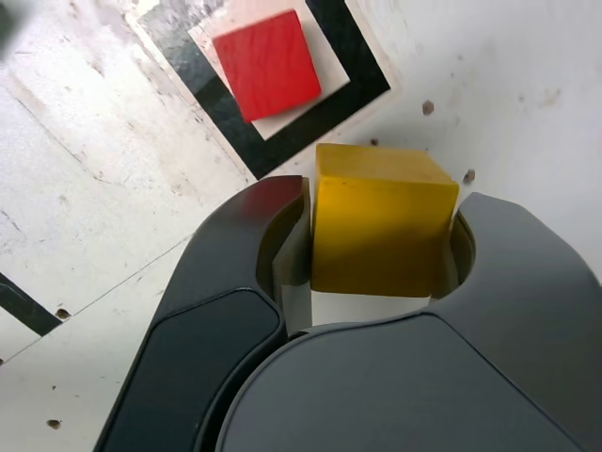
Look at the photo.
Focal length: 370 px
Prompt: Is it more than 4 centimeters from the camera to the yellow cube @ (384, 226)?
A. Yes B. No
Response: A. Yes

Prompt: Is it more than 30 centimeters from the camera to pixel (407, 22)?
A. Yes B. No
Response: B. No

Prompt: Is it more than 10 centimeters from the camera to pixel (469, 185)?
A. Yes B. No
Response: A. Yes

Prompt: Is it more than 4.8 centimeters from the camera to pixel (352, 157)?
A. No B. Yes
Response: B. Yes

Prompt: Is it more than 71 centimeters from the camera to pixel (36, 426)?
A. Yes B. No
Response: B. No

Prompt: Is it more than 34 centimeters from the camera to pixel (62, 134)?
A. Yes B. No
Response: B. No

